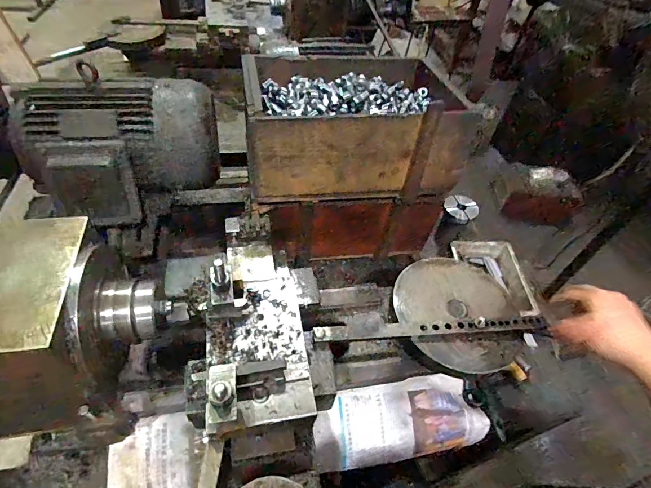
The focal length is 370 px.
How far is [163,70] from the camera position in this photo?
1.208 meters

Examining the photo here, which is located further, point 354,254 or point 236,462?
point 354,254

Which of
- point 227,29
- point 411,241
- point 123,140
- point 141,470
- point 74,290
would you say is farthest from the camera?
point 227,29

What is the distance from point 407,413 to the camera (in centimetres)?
56.5

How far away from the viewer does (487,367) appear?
0.509 m

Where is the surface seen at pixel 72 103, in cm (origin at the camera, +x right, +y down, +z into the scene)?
(-39.0, -21.6, 56.3)

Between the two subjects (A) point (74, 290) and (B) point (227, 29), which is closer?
(A) point (74, 290)

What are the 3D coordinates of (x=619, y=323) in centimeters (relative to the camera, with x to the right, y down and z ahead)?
(33.9, 9.2, 44.7)

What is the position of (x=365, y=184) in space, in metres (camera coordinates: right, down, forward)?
(0.067, -0.101, 0.642)

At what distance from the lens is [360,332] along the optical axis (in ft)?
1.898

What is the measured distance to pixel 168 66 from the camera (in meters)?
1.203

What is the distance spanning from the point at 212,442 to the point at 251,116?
1.378 feet

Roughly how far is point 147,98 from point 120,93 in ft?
0.146

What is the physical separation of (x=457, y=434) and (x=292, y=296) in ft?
1.091

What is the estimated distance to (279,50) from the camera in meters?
0.880

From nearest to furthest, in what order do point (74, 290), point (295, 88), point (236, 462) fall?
1. point (74, 290)
2. point (236, 462)
3. point (295, 88)

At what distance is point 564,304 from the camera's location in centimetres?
48.6

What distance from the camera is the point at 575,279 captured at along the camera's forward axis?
108.5 cm

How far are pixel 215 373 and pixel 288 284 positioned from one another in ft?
0.525

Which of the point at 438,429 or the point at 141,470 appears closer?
the point at 141,470

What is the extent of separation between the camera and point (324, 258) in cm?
75.6

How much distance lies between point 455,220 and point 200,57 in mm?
903

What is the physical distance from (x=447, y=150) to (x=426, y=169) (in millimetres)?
43
